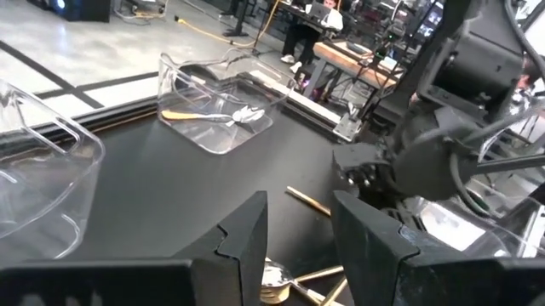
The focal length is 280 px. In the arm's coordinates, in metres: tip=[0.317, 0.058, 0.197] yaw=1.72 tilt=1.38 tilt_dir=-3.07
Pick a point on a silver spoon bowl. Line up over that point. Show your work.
Silver spoon bowl: at (274, 278)
Going straight down, the gripper lands: below the picture
Error right in the picture ≈ 0.065 m
Error up in the picture ≈ 0.100 m
Picture right, in the arm's axes = (cos(yaw), sin(yaw)) = (cos(1.72), sin(1.72)) = (-0.149, 0.989)
Picture up, in the arm's axes = (-sin(yaw), cos(yaw)) = (-0.989, -0.149)
Move = error right × picture right + error up × picture up = 0.065 × (-0.149, 0.989) + 0.100 × (-0.989, -0.149) = (-0.109, 0.049) m
Target = tip + move = (0.317, 0.058) + (-0.109, 0.049) = (0.208, 0.107) m
Length of the move = √((-0.109)² + 0.049²) = 0.120 m
Lined up before moving (within 0.02 m)? 0.120 ≥ 0.02, so no
